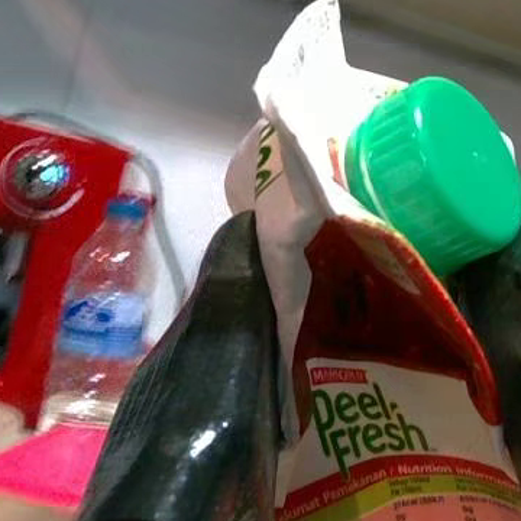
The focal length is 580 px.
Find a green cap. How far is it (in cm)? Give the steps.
Location: (431, 168)
Edges: (375, 107), (508, 240)
Span in the image = √((508 - 375)² + (240 - 107)²) = 188 px
Real span ≈ 2.4 cm
Depth = focal length · real span / span in the image = 580 · 2.4 / 188 = 7.4 cm
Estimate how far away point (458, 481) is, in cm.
8.4
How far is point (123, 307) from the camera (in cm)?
46.0
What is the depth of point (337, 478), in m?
0.086
